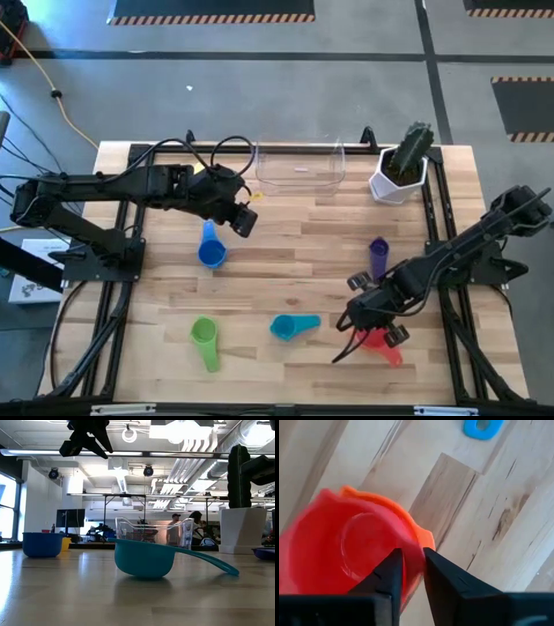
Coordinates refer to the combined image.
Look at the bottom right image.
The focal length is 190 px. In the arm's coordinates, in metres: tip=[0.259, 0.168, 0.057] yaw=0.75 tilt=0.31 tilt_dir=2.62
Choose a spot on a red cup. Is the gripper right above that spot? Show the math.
Red cup: at (341, 557)
Going straight down, the gripper lands at: (414, 555)
Error right in the image ≈ -0.060 m
Error up in the image ≈ -0.013 m
Image right, in the arm's axes = (cos(yaw), sin(yaw)) = (cos(0.75), sin(0.75)) = (0.732, 0.682)
Image up, in the arm's axes = (-sin(yaw), cos(yaw)) = (-0.682, 0.732)
Move = error right * image right + error up * image up = -0.060 * (0.732, 0.682) + (-0.013) * (-0.682, 0.732) = (-0.035, -0.050) m
Target = tip + move = (0.259, 0.168) + (-0.035, -0.050) = (0.224, 0.118) m
Distance to move = sqrt((-0.035)^2 + (-0.050)^2) = 0.061 m
Lined up (within 0.02 m)? 0.061 >= 0.02, so no
